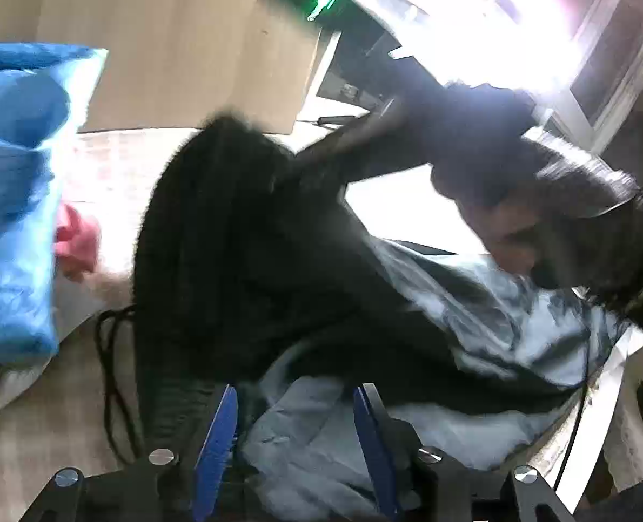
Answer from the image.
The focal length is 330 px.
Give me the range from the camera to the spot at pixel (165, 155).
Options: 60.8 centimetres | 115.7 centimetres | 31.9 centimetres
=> 31.9 centimetres
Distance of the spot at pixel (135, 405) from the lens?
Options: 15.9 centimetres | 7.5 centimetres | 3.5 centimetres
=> 15.9 centimetres
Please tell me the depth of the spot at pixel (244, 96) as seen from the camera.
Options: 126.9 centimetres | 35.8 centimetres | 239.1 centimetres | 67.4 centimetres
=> 35.8 centimetres
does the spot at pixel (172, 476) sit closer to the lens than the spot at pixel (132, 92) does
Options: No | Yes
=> Yes
